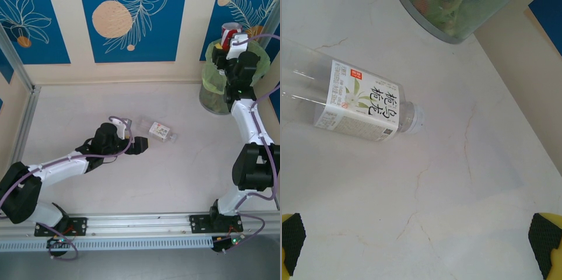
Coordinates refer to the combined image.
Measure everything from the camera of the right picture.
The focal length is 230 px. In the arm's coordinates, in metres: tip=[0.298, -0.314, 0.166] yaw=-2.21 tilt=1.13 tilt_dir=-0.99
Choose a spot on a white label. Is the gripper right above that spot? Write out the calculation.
White label: pixel (329, 96)
Spot straight below the gripper: (316, 256)
Offset right in the picture ≈ -0.029 m (as if seen from straight overhead; perspective puts the point's pixel right of the landing spot)
Offset up in the picture ≈ 0.129 m
Picture right, in the arm's axes = (cos(yaw), sin(yaw)) = (cos(-2.21), sin(-2.21)) = (-0.597, -0.803)
Picture up, in the arm's axes = (-sin(yaw), cos(yaw)) = (0.803, -0.597)
Move = offset right · picture right + offset up · picture up = -0.029 · (-0.597, -0.803) + 0.129 · (0.803, -0.597) = (0.121, -0.054) m
New position = tip + move = (0.298, -0.314) + (0.121, -0.054) = (0.419, -0.368) m
Distance to move = √(0.121² + (-0.054)²) = 0.133 m
Lined up (within 0.02 m)? 0.133 ≥ 0.02, so no
